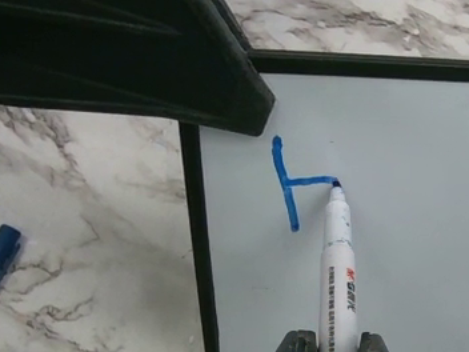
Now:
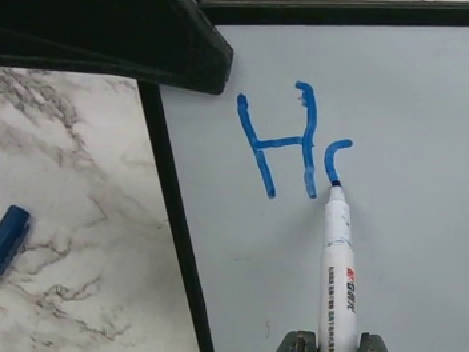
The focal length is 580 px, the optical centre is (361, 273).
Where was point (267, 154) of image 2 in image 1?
[295, 191]
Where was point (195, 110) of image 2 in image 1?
[231, 149]
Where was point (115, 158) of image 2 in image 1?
[108, 178]
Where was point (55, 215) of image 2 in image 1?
[46, 234]
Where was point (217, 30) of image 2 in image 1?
[262, 77]
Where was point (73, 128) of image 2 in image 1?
[65, 148]
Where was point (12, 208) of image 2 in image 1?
[3, 227]
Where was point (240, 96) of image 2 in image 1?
[275, 138]
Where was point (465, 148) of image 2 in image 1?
out of view
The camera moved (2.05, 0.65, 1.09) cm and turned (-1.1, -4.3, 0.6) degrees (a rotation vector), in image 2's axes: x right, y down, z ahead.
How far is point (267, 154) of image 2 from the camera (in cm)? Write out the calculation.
In image 1: (295, 191)
Lens distortion: small
With the camera's turn undone = (295, 191) rotated by (1.1, 4.3, -0.6) degrees = (338, 181)
Disparity in x = 338 - 267 = 71 px
Pixels from centre = 338 - 361 = -23 px
Depth = (focal length * move right - pixels from centre * move ahead) / disparity = (580 * 2.05 - (-23) * 1.09) / 71 = (1189 - (-25.07)) / 71 = 1214.07 / 71 = 17.1 cm
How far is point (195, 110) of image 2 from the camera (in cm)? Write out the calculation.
In image 1: (231, 149)
Lens distortion: small
With the camera's turn undone = (231, 149) rotated by (1.1, 4.3, -0.6) degrees = (274, 140)
Disparity in x = 274 - 195 = 79 px
Pixels from centre = 274 - 361 = -87 px
Depth = (focal length * move right - pixels from centre * move ahead) / disparity = (580 * 2.05 - (-87) * 1.09) / 79 = (1189 - (-94.83)) / 79 = 1283.83 / 79 = 16.3 cm
